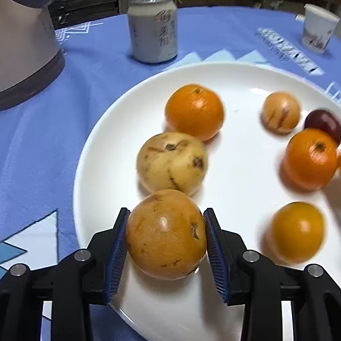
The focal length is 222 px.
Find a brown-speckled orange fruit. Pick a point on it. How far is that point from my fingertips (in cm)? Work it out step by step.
Where the fingertips would meet: pixel (167, 215), depth ≈ 13.1 cm
Brown-speckled orange fruit: pixel (167, 233), depth ≈ 9.1 cm
Ahead = object depth − fingertip depth = 9.1 − 13.1 = -4.0 cm
Right of the fingertips ≈ 0.0 cm
Down from the fingertips ≈ -0.3 cm
Distance = √(ahead² + right² + down²) = √((-4.0)² + 0.0² + (-0.3)²) = 4.0 cm
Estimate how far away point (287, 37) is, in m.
0.357
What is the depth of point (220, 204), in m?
0.152
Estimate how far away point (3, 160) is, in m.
0.194
